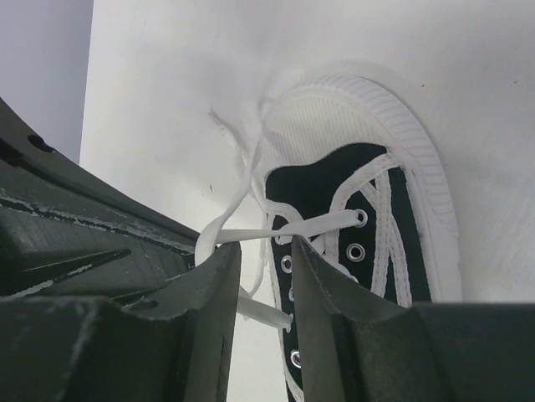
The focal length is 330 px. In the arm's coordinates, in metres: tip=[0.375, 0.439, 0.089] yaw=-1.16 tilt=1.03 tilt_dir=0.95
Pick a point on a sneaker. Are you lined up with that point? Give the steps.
Sneaker: pixel (343, 167)
Spot straight below the gripper: (344, 227)
Gap right in the picture ≈ 0.022 m
Gap up in the picture ≈ 0.035 m
Picture right, in the arm's axes = (cos(yaw), sin(yaw)) = (cos(-1.16), sin(-1.16)) = (0.399, -0.917)
Picture up, in the arm's axes = (-sin(yaw), cos(yaw)) = (0.917, 0.399)
Move = gap right · picture right + gap up · picture up = 0.022 · (0.399, -0.917) + 0.035 · (0.917, 0.399) = (0.041, -0.006) m
Target = tip + move = (0.375, 0.439) + (0.041, -0.006) = (0.416, 0.433) m
Length of the move = √(0.041² + (-0.006)²) = 0.041 m
Lined up (within 0.02 m)? 0.041 ≥ 0.02, so no
